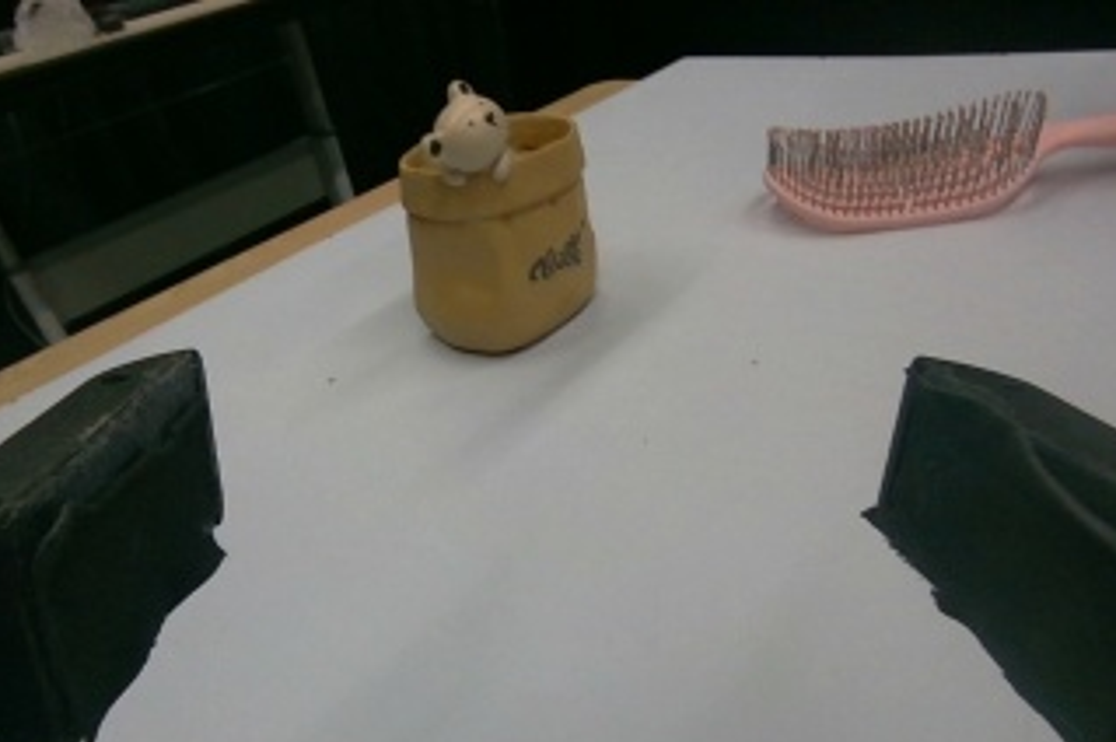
Which sits in front relative to the camera, the pot at pixel (498, 239) or the brush at pixel (911, 159)?
=> pot
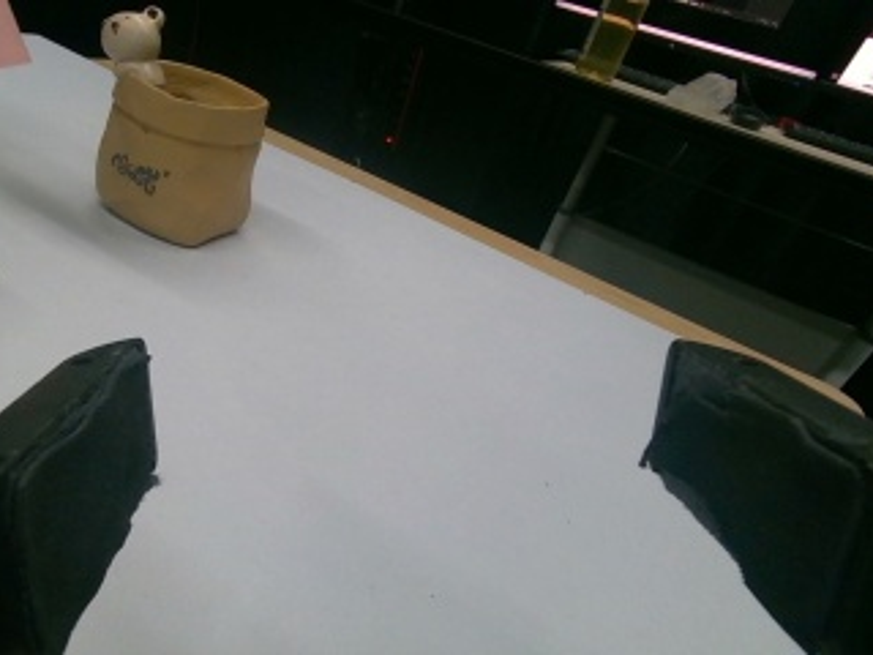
Which sits in front relative to the camera, the tan sack-shaped pot at pixel (181, 162) or the white table at pixel (388, 410)?
=> white table
